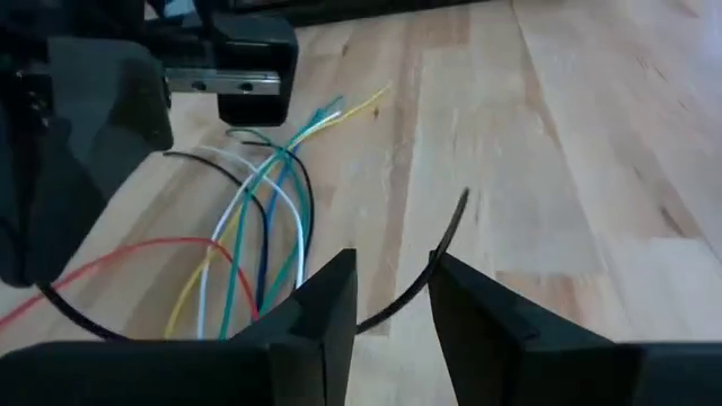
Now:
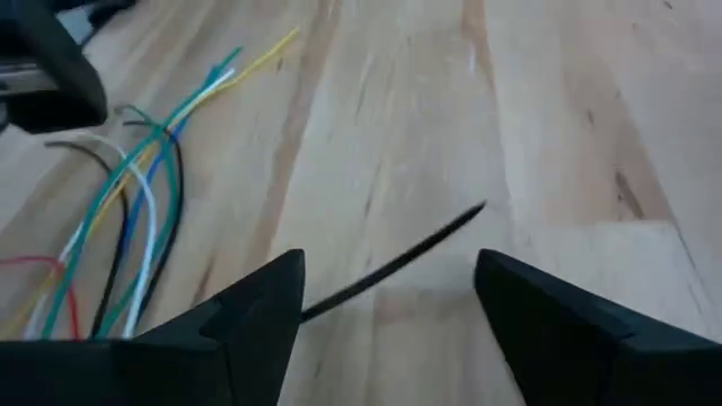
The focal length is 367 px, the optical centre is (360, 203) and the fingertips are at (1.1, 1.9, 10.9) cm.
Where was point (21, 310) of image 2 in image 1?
[192, 277]
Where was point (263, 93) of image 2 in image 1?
[367, 132]
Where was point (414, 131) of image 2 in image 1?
[502, 170]
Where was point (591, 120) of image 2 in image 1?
[637, 172]
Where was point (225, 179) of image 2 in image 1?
[347, 192]
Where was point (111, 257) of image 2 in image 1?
[258, 240]
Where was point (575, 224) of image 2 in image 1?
[637, 238]
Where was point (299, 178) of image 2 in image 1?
[414, 195]
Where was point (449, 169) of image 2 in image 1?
[535, 197]
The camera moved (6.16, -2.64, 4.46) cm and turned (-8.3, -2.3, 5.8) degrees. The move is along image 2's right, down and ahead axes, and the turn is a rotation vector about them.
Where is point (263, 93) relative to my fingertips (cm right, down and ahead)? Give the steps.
Same point in image 1: (367, 132)
Lens distortion: small
With the camera's turn undone = (367, 132) rotated by (8.3, 2.3, -5.8) degrees = (372, 74)
Shift in x = 372 - 263 = 109 px
Pixels from centre = 372 - 360 = 12 px
Depth = (focal length · move right - pixels from centre · move ahead) / shift = (367 · 6.16 - 12 · 4.46) / 109 = (2260.72 - 53.52) / 109 = 2207.2 / 109 = 20.2 cm
Right of the camera = (x - centre x) · depth / focal length = (263 - 360) · 20.2 / 367 = -5.3 cm
Down from the camera = (y - centre y) · depth / focal length = (93 - 203) · 20.2 / 367 = -6.1 cm
From the fingertips = (right, down, depth) - fingertips = (-5.3, -6.1, 20.2) - (1.1, 1.9, 10.9) = (-6.4, -8.0, 9.3) cm
Would closing now pinch that exact spot? no
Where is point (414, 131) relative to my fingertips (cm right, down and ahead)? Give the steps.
Same point in image 1: (502, 170)
Lens distortion: small
With the camera's turn undone = (502, 170) rotated by (8.3, 2.3, -5.8) degrees = (516, 99)
Shift in x = 516 - 414 = 102 px
Pixels from centre = 516 - 360 = 156 px
Depth = (focal length · move right - pixels from centre · move ahead) / shift = (367 · 6.16 - 156 · 4.46) / 102 = (2260.72 - 695.76) / 102 = 1564.96 / 102 = 15.3 cm
Right of the camera = (x - centre x) · depth / focal length = (414 - 360) · 15.3 / 367 = 2.3 cm
Down from the camera = (y - centre y) · depth / focal length = (131 - 203) · 15.3 / 367 = -3.0 cm
From the fingertips = (right, down, depth) - fingertips = (2.3, -3.0, 15.3) - (1.1, 1.9, 10.9) = (1.2, -4.9, 4.4) cm
Would closing now pinch that exact spot? no
